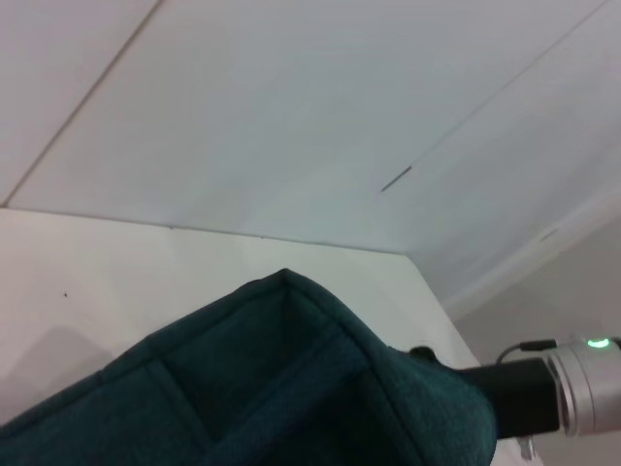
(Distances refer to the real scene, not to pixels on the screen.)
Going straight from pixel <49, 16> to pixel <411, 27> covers 10.0 in.
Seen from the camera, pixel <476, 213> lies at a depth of 35.4 in.
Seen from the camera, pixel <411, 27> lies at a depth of 17.3 in.
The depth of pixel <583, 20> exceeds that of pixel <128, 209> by 3.4 in.
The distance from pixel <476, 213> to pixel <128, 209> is 23.3 in.
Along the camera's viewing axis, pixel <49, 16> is 11.7 in out.
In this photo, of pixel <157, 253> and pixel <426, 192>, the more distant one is pixel <426, 192>.
